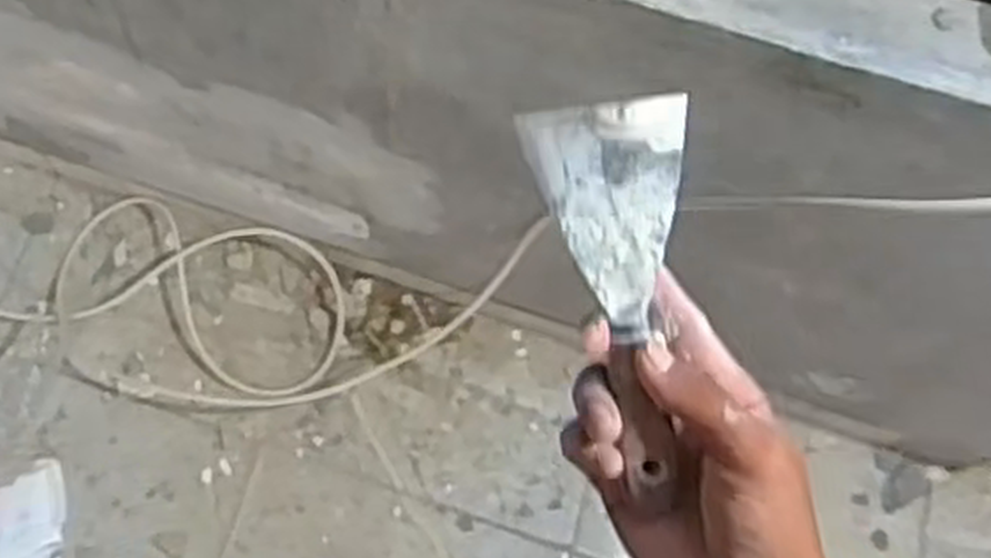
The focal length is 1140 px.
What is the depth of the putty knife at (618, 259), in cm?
49.4
